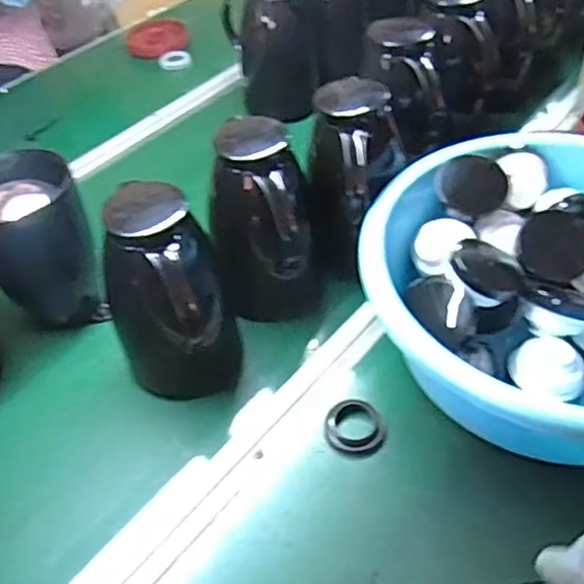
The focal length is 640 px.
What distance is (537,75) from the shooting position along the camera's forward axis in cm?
112.2

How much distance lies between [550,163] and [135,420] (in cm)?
54.5

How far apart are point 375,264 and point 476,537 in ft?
0.84

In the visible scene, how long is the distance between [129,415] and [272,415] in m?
0.16

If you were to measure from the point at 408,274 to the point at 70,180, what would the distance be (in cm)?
37.4

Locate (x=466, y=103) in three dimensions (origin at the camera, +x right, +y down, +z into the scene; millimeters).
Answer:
(250, -269, 910)

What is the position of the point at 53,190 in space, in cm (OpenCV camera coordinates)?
(-25.4, -10.8, 67.4)

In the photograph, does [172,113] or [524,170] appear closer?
[524,170]

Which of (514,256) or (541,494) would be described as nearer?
(541,494)

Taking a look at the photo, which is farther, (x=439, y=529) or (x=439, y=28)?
(x=439, y=28)

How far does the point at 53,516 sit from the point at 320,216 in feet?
1.39

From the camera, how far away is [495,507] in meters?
0.57

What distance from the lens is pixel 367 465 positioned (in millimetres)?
608

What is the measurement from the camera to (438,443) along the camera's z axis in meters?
0.61

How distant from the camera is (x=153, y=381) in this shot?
0.67 meters

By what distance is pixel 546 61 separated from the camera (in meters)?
1.11

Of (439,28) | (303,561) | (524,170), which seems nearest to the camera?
(303,561)

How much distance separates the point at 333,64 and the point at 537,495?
29.96 inches

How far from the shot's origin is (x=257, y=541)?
56.9 cm

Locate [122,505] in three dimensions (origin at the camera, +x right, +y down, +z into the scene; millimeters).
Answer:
(-170, 213, 641)

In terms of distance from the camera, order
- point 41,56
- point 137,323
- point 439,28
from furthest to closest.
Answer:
point 41,56, point 439,28, point 137,323

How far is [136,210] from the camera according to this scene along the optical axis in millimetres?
561

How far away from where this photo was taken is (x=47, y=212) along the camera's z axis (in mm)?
666
